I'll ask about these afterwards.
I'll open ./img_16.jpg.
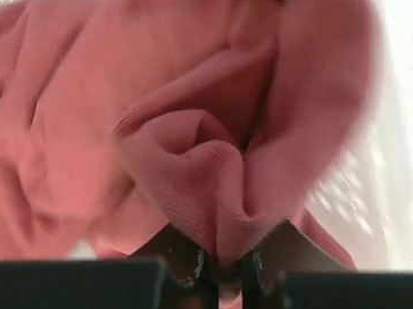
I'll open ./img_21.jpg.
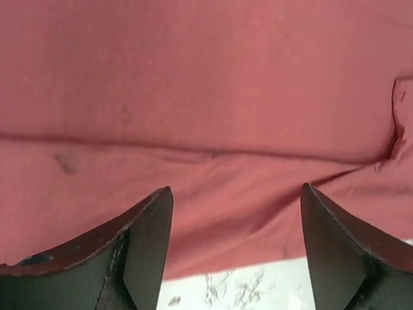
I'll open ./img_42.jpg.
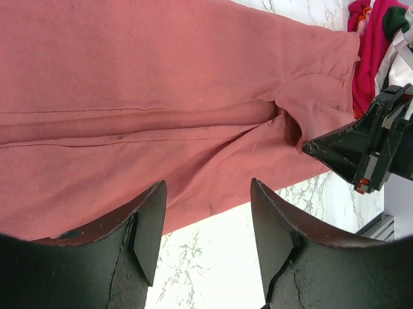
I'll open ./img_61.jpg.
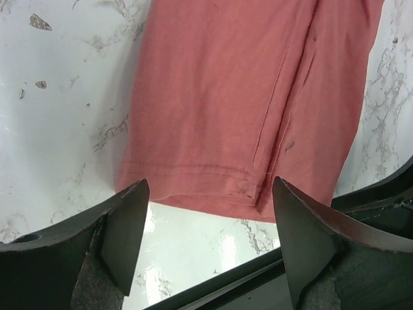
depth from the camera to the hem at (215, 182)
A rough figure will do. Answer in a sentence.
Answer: The z-distance from the camera to the hem at (215, 182) is 9 in.
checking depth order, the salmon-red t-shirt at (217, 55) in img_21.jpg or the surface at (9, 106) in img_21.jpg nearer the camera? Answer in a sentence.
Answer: Looking at the salmon-red t-shirt at (217, 55) in img_21.jpg and the surface at (9, 106) in img_21.jpg, the camera sits closer to the surface at (9, 106) in img_21.jpg.
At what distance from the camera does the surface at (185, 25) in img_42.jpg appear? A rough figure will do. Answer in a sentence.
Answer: The distance between the lens and the surface at (185, 25) in img_42.jpg is 10 in.
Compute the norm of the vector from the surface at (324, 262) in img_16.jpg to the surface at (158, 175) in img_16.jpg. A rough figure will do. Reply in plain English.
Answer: Straight-line distance, the surface at (324, 262) in img_16.jpg to the surface at (158, 175) in img_16.jpg: 2 in.
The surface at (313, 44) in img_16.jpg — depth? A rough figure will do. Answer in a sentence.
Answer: The estimated depth of the surface at (313, 44) in img_16.jpg from the camera is 5 in.
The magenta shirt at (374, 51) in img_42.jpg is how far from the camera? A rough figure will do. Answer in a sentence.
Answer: From the lens, the magenta shirt at (374, 51) in img_42.jpg is about 18 in away.
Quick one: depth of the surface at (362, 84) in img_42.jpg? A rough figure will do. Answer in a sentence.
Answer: The z-distance from the camera to the surface at (362, 84) in img_42.jpg is 18 in.
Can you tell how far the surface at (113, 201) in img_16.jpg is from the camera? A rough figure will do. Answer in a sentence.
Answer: The camera depth at the surface at (113, 201) in img_16.jpg is 8 in.
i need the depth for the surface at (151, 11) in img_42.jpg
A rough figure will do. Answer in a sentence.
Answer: From the lens, the surface at (151, 11) in img_42.jpg is about 9 in away.
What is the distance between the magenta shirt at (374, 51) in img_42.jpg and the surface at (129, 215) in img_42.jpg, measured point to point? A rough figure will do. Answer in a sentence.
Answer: Going straight from the magenta shirt at (374, 51) in img_42.jpg to the surface at (129, 215) in img_42.jpg covers 21 in.
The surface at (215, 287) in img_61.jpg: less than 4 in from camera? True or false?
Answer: false
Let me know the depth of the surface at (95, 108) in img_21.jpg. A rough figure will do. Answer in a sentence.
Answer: Looking through the camera, the surface at (95, 108) in img_21.jpg is about 9 in away.
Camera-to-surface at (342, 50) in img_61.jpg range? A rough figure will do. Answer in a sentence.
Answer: The z-distance from the camera to the surface at (342, 50) in img_61.jpg is 11 in.
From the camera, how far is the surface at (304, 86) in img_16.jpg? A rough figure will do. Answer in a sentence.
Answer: The estimated depth of the surface at (304, 86) in img_16.jpg from the camera is 5 in.
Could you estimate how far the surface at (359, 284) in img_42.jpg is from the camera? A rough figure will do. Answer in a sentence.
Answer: The distance from the camera to the surface at (359, 284) in img_42.jpg is 2 in.
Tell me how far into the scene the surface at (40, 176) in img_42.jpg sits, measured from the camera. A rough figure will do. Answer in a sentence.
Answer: The distance from the camera to the surface at (40, 176) in img_42.jpg is 7 in.
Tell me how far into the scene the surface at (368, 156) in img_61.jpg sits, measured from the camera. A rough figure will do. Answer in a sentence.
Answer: The range from the camera to the surface at (368, 156) in img_61.jpg is 15 in.
